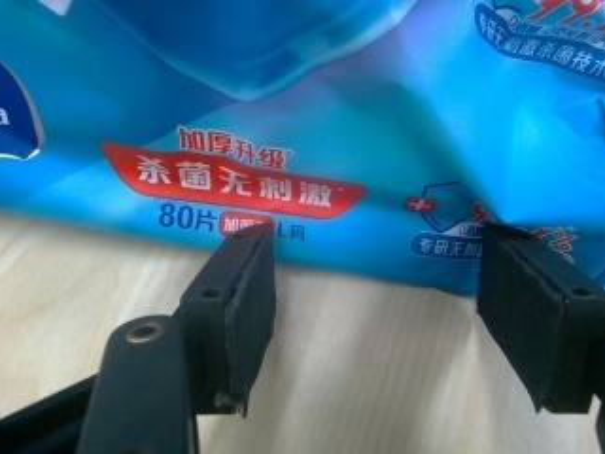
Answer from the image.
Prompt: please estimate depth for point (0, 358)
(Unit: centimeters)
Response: 10.2 cm

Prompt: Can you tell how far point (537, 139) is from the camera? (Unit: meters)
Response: 0.072 m

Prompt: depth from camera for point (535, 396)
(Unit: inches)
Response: 2.6 in

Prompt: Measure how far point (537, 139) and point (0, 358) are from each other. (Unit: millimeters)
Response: 127 mm

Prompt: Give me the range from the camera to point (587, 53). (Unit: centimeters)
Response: 6.8 cm

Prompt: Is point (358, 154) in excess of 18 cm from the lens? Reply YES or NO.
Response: NO

